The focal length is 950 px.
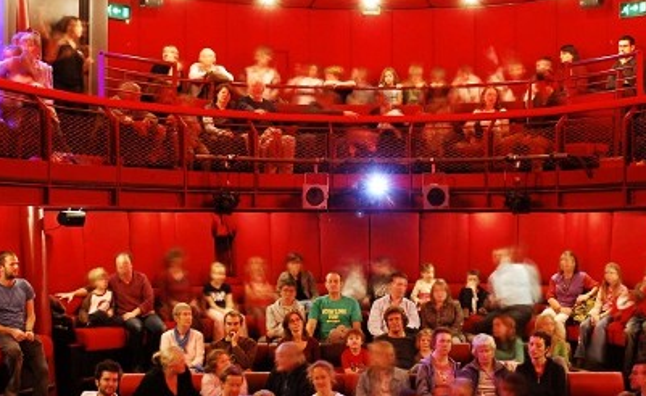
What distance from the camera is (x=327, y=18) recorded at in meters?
16.8

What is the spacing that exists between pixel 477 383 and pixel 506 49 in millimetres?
10019

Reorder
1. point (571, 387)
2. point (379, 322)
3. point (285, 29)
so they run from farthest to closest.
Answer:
point (285, 29), point (379, 322), point (571, 387)

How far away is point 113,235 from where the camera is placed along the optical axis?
11.0 metres

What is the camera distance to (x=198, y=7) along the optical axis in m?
16.2

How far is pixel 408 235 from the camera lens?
1197 cm

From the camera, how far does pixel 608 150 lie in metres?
10.7

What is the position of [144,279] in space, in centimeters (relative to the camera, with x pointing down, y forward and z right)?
(82, 968, -180)

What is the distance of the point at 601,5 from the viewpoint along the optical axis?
49.1ft

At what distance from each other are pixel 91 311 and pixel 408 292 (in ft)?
11.3

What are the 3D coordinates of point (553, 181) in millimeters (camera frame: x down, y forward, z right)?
(-198, 11008, 2692)

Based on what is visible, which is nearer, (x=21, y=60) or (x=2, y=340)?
(x=2, y=340)

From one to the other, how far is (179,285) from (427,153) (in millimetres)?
3508

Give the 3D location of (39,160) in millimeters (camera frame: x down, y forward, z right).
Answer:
(-373, 9542, -2793)

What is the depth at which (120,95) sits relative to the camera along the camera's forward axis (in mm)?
12748

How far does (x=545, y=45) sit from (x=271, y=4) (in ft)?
15.5

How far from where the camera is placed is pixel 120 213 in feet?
36.2

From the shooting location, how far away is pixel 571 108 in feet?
35.1

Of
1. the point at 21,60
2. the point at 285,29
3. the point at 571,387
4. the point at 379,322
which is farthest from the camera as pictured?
the point at 285,29

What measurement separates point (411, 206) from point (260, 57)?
485cm

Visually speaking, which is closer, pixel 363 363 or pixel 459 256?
pixel 363 363

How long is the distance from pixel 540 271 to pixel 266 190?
351cm

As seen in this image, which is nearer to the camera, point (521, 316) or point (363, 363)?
point (363, 363)
